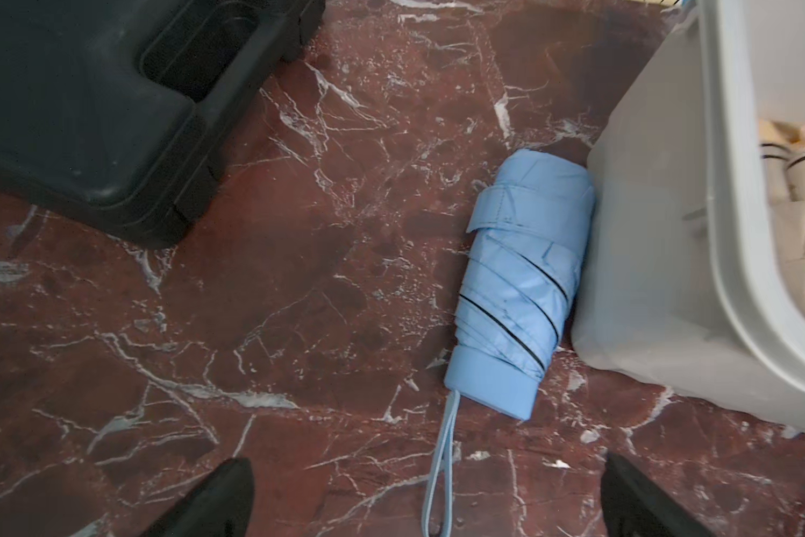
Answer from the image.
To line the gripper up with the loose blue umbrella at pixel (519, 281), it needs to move 5.8 cm to the right.
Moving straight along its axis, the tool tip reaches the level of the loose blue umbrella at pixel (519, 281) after 12.7 cm.
